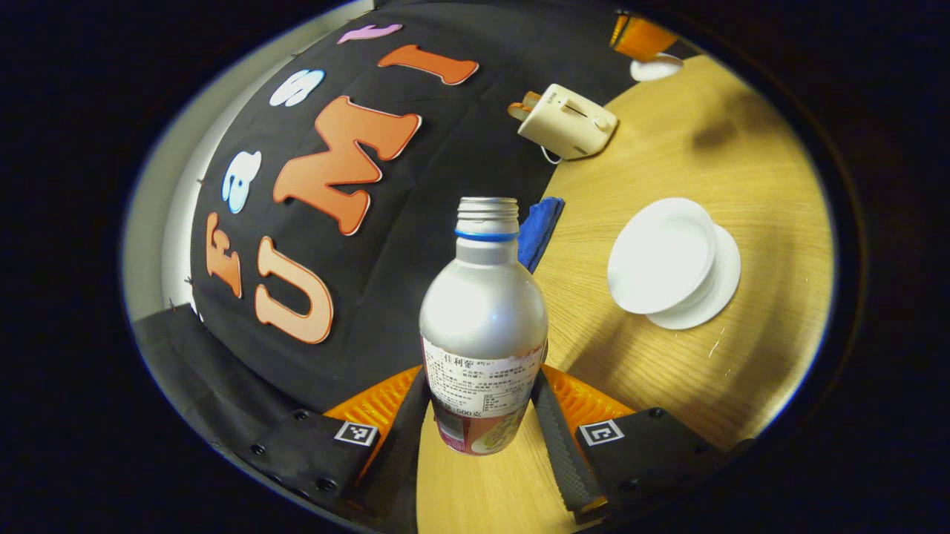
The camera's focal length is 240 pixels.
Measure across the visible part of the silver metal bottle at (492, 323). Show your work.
True size ≈ 5.3 cm
Edges: (421, 332), (547, 317)
Size in pixels = √((547 - 421)² + (332 - 317)²) = 127 px
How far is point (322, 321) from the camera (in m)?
0.537
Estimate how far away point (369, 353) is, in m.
0.575
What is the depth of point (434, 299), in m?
0.095
